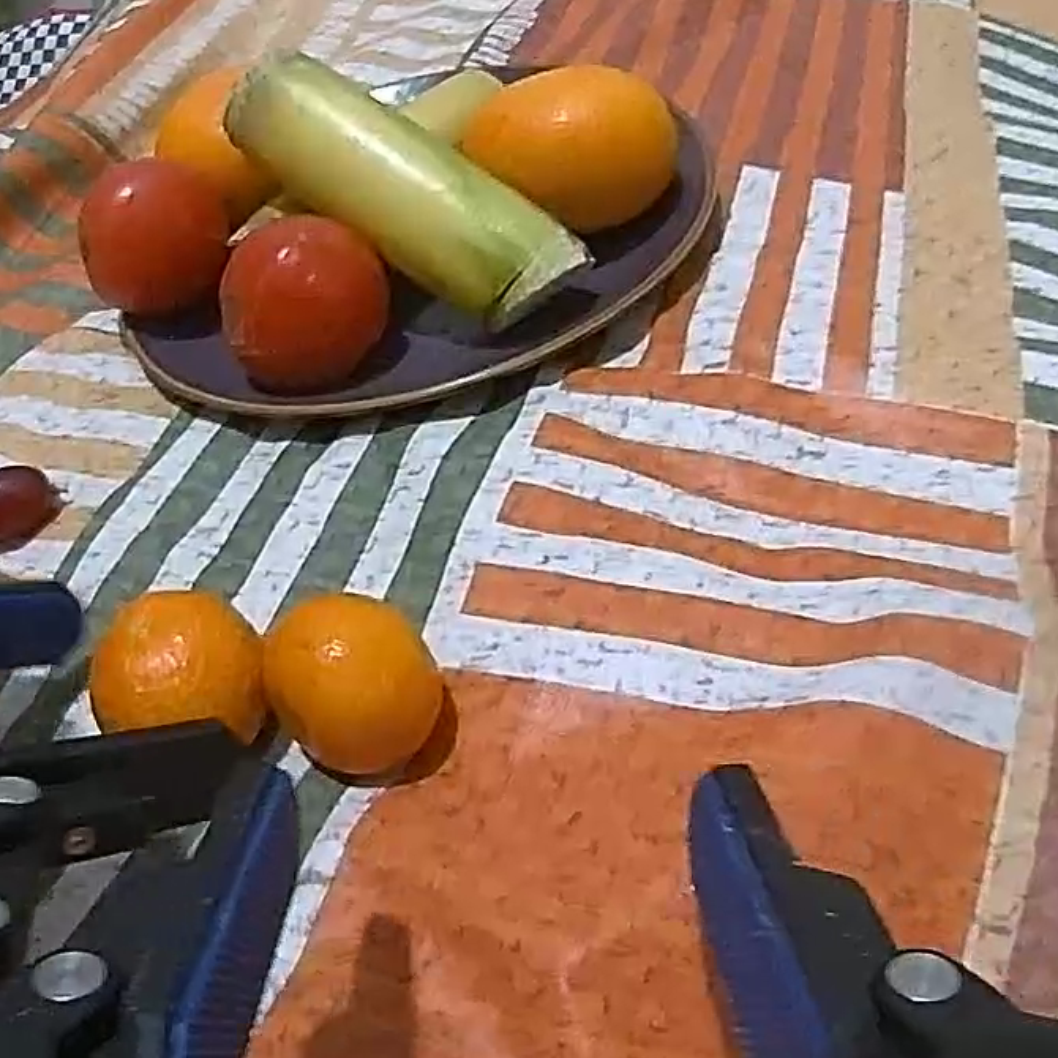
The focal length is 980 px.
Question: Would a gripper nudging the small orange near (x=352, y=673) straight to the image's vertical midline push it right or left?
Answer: right

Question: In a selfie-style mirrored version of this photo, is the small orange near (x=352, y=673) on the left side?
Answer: no

